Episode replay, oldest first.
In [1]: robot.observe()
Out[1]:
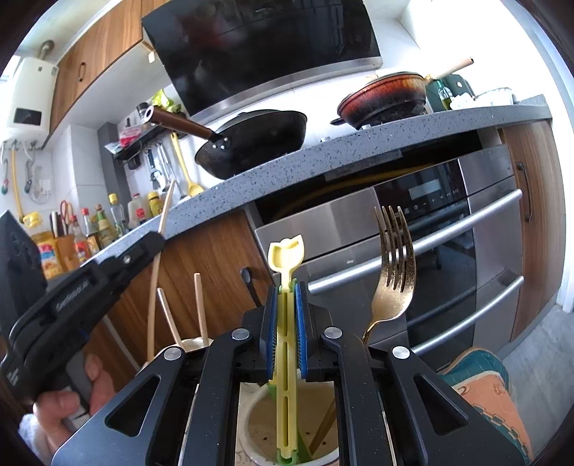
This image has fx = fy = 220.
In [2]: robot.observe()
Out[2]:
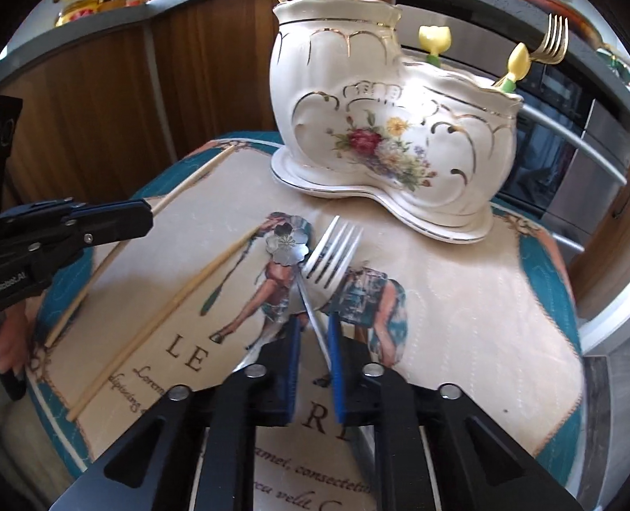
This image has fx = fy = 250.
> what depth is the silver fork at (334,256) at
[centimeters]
15.9
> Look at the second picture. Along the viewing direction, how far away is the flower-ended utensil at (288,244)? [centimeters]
16.7
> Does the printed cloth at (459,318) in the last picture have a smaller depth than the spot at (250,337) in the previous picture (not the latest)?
Nope
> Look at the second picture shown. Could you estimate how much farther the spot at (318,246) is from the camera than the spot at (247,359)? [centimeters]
4.5
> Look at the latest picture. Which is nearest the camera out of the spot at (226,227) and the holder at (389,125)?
holder at (389,125)
